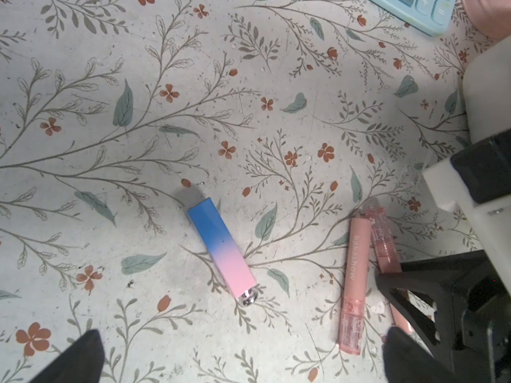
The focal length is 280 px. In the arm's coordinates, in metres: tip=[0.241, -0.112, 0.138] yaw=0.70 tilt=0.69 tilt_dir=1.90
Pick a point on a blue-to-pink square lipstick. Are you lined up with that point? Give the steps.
Blue-to-pink square lipstick: at (221, 251)
Where the gripper would land if lowered straight down: (194, 282)
Offset right in the image ≈ 0.016 m
Offset up in the image ≈ 0.022 m
Image right, in the arm's axes = (cos(yaw), sin(yaw)) = (cos(0.70), sin(0.70)) = (0.765, 0.644)
Image up, in the arm's axes = (-sin(yaw), cos(yaw)) = (-0.644, 0.765)
Move = offset right × image right + offset up × image up = 0.016 × (0.765, 0.644) + 0.022 × (-0.644, 0.765) = (-0.002, 0.027) m
Target = tip + move = (0.241, -0.112) + (-0.002, 0.027) = (0.239, -0.085) m
Length of the move = √((-0.002)² + 0.027²) = 0.027 m
Lined up (within 0.02 m)? 0.027 ≥ 0.02, so no
